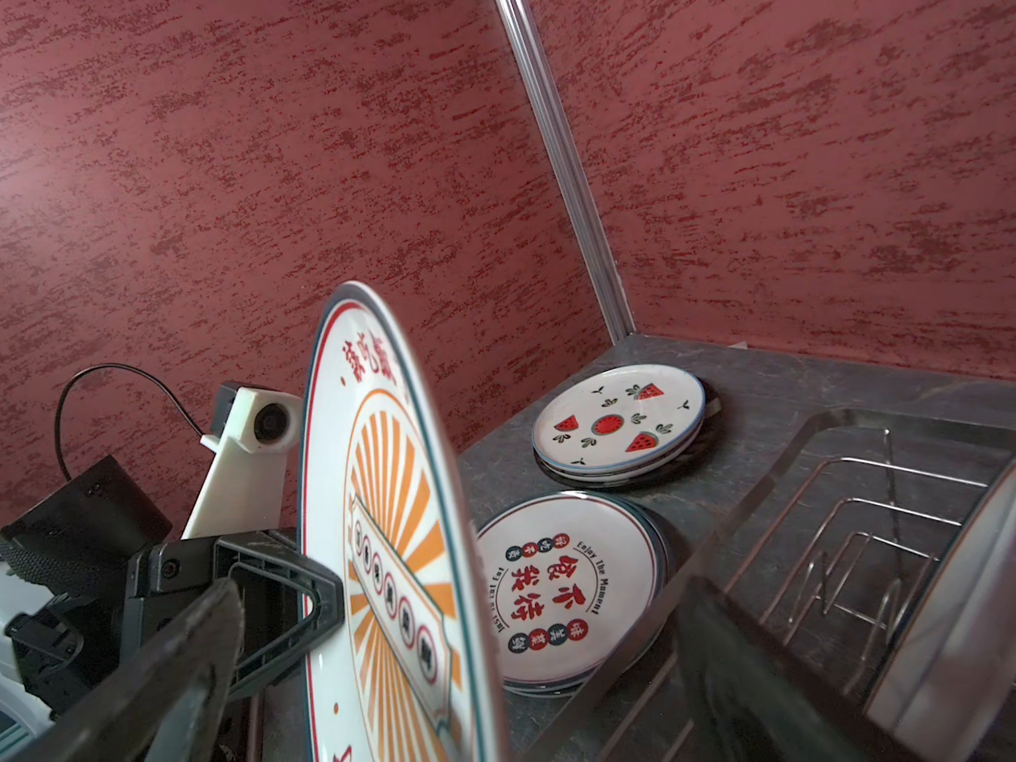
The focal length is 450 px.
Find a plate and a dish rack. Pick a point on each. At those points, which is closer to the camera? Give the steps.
Plate: pixel (630, 412), depth ≈ 55.3 cm
Dish rack: pixel (825, 550), depth ≈ 34.2 cm
Comparison: 34.2 < 55.3
Closer: dish rack
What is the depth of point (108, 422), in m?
0.595
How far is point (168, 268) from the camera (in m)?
0.596
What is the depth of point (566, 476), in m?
0.508
